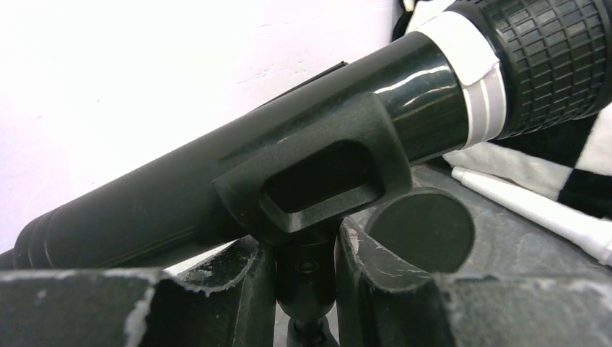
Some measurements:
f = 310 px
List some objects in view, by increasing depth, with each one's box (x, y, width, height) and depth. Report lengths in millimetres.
black round disc: [365, 188, 110, 85], 302 mm
white plastic rod: [452, 166, 160, 100], 338 mm
black and white checkered cloth: [393, 0, 219, 219], 343 mm

